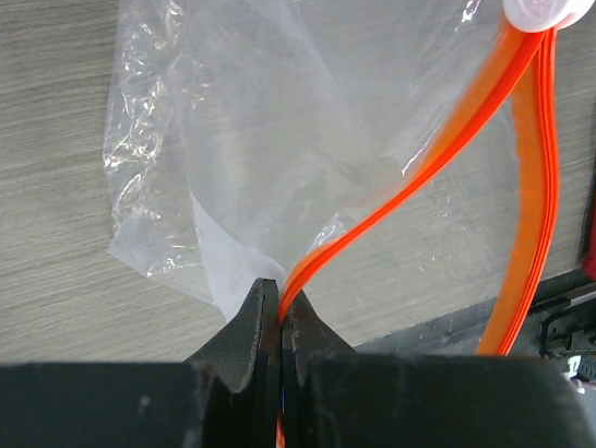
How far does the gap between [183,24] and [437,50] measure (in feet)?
0.651

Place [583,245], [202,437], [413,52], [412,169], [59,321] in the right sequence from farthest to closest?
[583,245] > [412,169] > [413,52] > [59,321] > [202,437]

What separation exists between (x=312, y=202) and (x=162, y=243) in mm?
124

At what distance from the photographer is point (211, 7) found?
0.284 meters

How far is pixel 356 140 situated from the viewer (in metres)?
0.350

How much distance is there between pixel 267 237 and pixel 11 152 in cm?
18.8

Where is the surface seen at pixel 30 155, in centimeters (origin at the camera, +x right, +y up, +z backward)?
(-17.5, 4.5, -27.4)

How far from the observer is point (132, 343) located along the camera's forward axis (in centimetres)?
34.2

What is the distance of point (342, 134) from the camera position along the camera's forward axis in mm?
344

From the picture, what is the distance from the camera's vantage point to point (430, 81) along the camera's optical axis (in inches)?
14.00

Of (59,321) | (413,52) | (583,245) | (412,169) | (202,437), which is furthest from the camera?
(583,245)

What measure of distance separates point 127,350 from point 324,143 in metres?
0.231

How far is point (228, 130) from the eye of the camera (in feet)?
1.027

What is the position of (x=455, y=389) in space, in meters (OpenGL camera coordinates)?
(0.012, -0.013, -0.033)

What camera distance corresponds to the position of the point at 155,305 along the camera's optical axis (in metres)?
0.338

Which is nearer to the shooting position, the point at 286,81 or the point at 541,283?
the point at 286,81

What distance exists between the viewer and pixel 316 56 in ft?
1.042

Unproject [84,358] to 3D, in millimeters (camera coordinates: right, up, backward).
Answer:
(-170, -107, -332)

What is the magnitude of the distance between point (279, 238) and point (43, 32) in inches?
8.41

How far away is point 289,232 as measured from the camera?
0.357 m

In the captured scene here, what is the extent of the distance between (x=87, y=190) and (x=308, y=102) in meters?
0.171

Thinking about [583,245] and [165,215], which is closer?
[165,215]

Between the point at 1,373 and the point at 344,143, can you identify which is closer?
the point at 1,373
